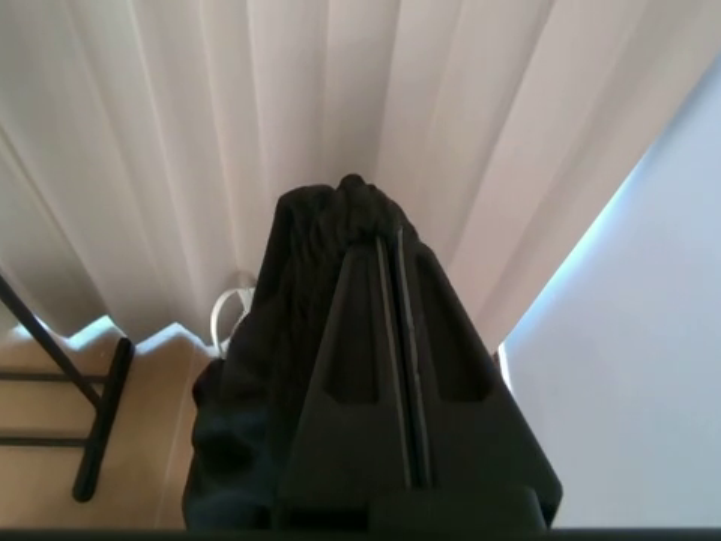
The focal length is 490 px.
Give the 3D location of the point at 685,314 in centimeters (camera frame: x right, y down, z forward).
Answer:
(45.0, 6.1, 67.7)

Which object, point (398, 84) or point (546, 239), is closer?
point (398, 84)

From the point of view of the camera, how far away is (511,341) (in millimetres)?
1273

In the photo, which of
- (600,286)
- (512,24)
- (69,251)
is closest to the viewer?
(512,24)

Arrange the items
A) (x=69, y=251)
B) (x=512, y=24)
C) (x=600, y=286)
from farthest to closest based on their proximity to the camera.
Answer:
(x=69, y=251)
(x=600, y=286)
(x=512, y=24)

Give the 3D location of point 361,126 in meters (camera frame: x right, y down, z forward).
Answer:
(0.002, -0.220, 0.749)

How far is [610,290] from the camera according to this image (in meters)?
0.85

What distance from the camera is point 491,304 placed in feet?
3.82

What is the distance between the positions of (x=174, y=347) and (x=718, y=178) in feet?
4.08

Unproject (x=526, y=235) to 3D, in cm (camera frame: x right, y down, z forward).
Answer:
(32.4, -6.9, 95.7)

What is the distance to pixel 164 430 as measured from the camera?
3.930ft

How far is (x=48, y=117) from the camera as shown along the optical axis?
2.471 feet

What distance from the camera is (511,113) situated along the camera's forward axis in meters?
0.71

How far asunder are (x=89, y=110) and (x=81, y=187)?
15.5 cm

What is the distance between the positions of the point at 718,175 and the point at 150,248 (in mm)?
1041

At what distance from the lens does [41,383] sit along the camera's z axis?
1232 millimetres

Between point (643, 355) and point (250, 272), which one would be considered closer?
point (643, 355)

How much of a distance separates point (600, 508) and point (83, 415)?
3.806 ft

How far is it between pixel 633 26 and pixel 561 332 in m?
0.60

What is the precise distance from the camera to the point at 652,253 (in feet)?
2.48

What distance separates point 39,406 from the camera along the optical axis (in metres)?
1.20

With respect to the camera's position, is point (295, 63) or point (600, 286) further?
point (600, 286)

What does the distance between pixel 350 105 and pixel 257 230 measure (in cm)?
35.3
